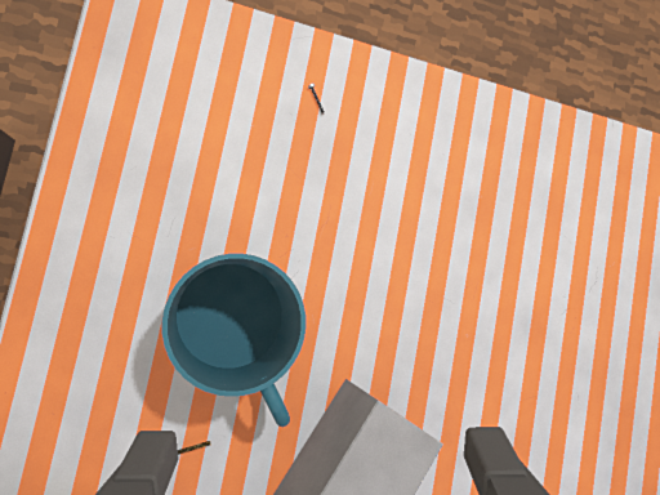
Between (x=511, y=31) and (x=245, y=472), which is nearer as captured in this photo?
(x=245, y=472)

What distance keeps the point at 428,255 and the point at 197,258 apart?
0.189m

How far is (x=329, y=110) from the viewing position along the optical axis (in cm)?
42.3

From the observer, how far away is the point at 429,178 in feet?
1.441

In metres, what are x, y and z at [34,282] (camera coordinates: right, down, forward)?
(-0.209, 0.025, 0.364)

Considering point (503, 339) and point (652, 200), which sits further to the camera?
point (652, 200)

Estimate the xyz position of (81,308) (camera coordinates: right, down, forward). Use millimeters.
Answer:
(-178, 44, 370)

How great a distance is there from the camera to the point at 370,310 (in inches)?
16.49

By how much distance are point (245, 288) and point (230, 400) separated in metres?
0.085

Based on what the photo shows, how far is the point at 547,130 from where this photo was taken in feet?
1.540

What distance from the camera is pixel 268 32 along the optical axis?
1.365ft

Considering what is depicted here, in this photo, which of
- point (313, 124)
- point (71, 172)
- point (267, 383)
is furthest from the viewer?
point (313, 124)

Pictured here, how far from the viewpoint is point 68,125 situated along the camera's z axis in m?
0.376

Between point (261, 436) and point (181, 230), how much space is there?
0.168 m

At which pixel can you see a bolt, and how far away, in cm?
(194,447), 37.5 cm

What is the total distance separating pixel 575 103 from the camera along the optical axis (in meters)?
1.490

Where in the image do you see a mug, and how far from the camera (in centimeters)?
(235,328), 38.9 centimeters

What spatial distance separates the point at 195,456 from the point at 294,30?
13.50 inches

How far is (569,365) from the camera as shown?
1.499ft
